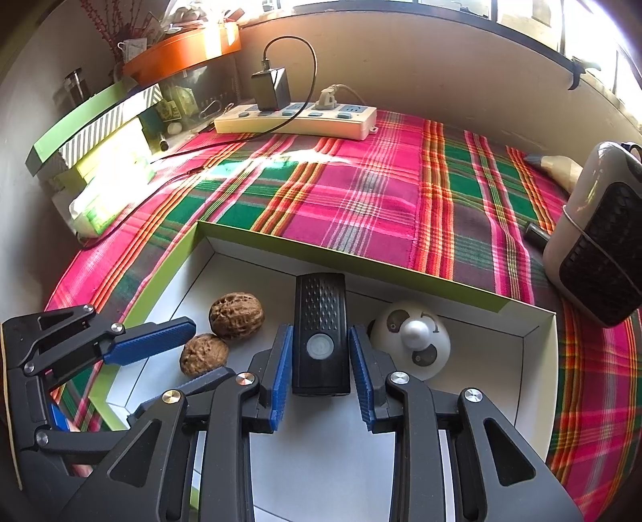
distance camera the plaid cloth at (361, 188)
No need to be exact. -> Its depth is about 21 centimetres.
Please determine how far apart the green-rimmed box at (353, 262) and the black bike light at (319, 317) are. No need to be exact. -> 3 centimetres
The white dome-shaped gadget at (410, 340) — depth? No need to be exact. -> 11 centimetres from the camera.
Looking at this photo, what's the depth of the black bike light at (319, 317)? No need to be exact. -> 12 centimetres, roughly.
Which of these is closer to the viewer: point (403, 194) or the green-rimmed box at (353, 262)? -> That's the green-rimmed box at (353, 262).
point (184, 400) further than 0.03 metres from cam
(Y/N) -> Y
